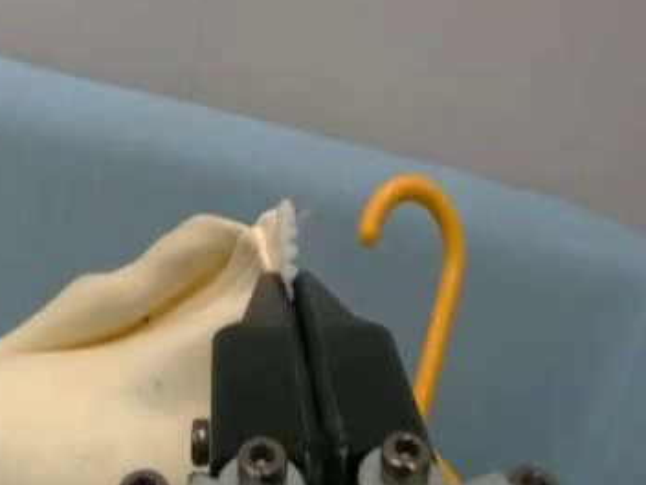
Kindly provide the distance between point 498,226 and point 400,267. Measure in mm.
About 110 millimetres.
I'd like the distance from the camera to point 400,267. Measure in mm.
About 706 millimetres.
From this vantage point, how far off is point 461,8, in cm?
About 81.0 centimetres.
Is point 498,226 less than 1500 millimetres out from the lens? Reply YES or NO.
YES.
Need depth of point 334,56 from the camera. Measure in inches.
About 31.3 inches.
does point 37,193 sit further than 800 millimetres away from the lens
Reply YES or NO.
NO.
